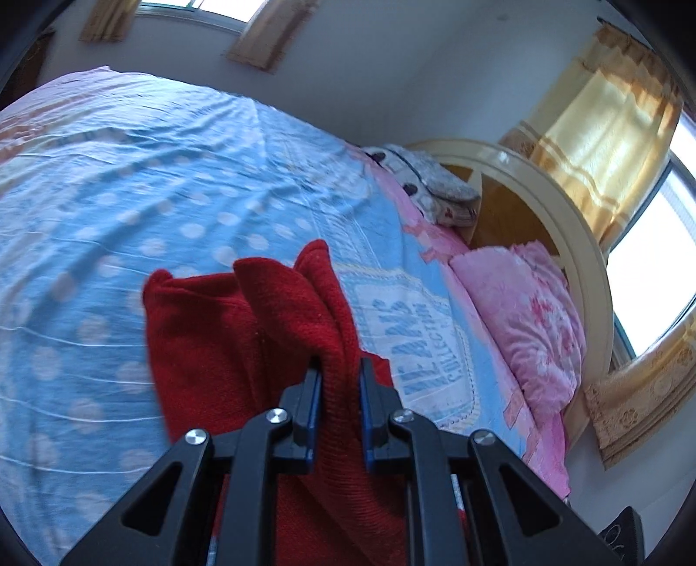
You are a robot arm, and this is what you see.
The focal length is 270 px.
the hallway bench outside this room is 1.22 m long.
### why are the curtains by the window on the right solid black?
they aren't black, they're a yellowish gold colour.

### Give me the range from the camera to the red garment at pixel (270, 322). (in cm)
~11.8 centimeters.

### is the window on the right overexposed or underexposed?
overexposed

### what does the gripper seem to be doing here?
it seems to be picking up or folding a red piece of fabric on a bed.

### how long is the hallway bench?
1.22 m long

